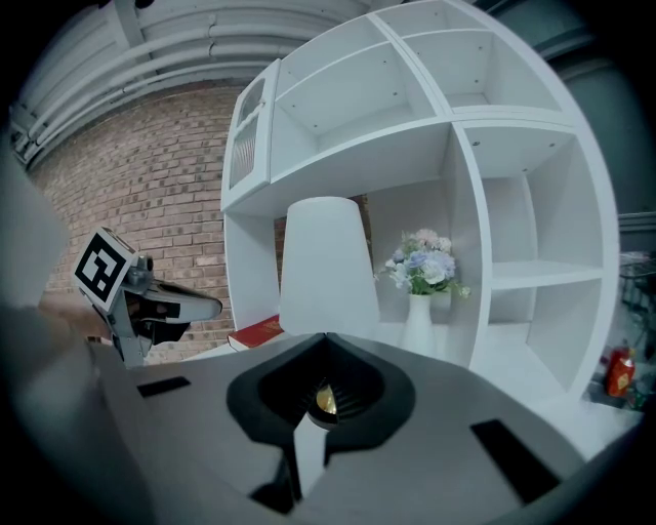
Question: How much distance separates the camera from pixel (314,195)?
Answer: 472 millimeters

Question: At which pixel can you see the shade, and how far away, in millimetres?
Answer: (329,268), 177 millimeters

